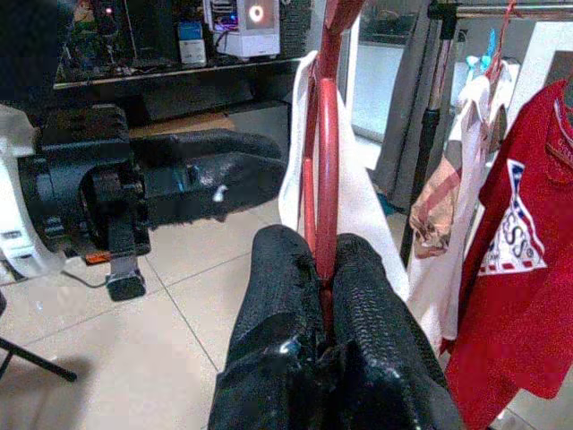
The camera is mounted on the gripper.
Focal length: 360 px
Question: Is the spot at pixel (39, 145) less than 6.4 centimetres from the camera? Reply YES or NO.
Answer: NO

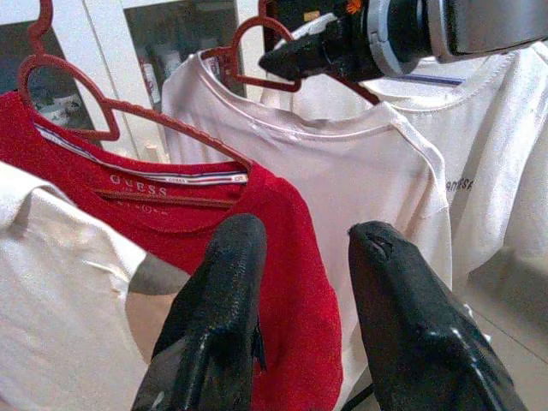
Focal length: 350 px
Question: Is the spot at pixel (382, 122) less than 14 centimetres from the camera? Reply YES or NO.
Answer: NO

